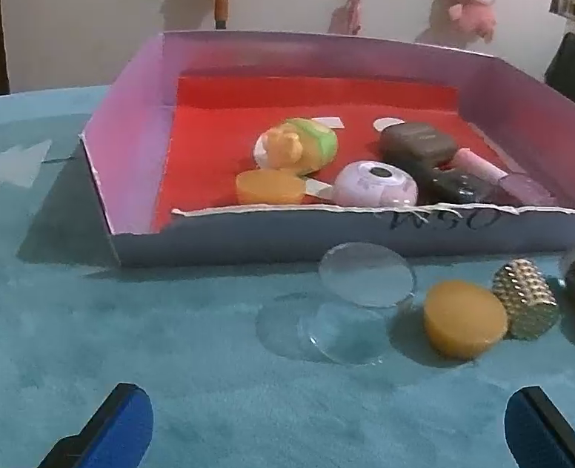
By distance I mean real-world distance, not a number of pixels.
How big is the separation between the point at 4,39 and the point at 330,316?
4.735ft

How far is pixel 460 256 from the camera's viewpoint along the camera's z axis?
235mm

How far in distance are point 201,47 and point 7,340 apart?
27.8 centimetres

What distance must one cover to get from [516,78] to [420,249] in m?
0.24

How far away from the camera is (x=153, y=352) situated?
0.568 feet

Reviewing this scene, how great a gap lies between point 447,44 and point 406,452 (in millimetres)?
1428

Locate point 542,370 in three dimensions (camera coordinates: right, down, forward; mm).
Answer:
(112, 59, 173)

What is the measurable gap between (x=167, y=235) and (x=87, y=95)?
0.982 ft

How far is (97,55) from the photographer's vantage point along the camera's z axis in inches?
47.99

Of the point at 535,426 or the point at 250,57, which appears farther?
the point at 250,57

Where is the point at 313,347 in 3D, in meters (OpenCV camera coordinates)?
(0.010, 0.046, 0.181)

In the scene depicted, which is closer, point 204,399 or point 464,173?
point 204,399

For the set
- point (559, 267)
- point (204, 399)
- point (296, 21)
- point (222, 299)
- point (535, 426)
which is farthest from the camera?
point (296, 21)

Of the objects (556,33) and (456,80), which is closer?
(456,80)

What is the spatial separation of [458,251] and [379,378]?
0.10m

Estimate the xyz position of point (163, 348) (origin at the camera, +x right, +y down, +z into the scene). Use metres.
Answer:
(-0.050, 0.045, 0.175)

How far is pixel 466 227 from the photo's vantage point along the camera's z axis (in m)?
0.21

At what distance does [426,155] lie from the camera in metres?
0.31

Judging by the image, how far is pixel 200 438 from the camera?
0.472 feet

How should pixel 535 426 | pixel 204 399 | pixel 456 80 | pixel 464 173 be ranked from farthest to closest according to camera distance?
pixel 456 80
pixel 464 173
pixel 204 399
pixel 535 426

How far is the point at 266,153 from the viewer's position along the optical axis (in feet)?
1.00

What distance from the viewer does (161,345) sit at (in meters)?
0.18

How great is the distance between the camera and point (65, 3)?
3.625ft
